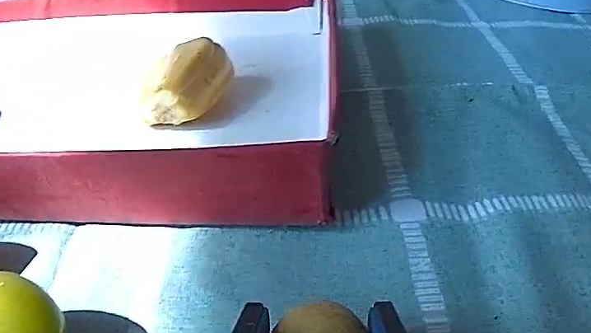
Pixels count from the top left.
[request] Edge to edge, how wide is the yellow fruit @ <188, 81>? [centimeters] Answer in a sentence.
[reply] The estimated width of the yellow fruit @ <188, 81> is 4.9 centimeters.
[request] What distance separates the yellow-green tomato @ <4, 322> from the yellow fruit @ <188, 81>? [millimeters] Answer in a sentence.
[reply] As the crow flies, the yellow-green tomato @ <4, 322> to the yellow fruit @ <188, 81> is 151 millimeters.
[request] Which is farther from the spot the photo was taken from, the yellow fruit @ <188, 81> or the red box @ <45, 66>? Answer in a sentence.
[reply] Out of the yellow fruit @ <188, 81> and the red box @ <45, 66>, the one further from the camera is the red box.
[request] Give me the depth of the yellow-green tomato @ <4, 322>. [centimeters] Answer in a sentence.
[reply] The yellow-green tomato @ <4, 322> has a depth from the camera of 14.5 centimeters.
